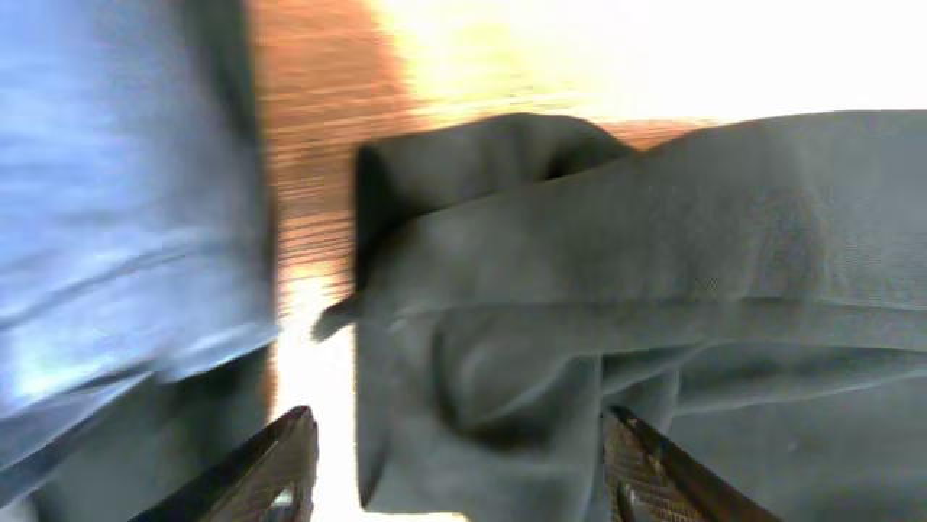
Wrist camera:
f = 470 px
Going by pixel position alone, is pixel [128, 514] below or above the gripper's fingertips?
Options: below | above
below
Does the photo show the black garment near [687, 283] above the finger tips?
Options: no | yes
yes
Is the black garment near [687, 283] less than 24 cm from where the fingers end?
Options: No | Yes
Yes
